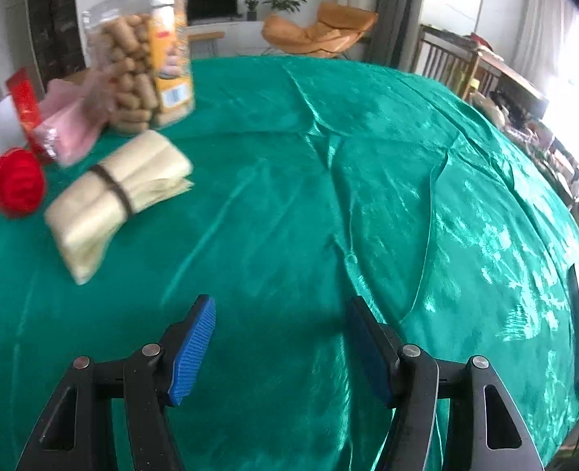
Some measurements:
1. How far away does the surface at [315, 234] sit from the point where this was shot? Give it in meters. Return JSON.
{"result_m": 0.16}
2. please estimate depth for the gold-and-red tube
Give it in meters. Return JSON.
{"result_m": null}
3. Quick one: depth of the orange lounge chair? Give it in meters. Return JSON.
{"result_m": 1.50}
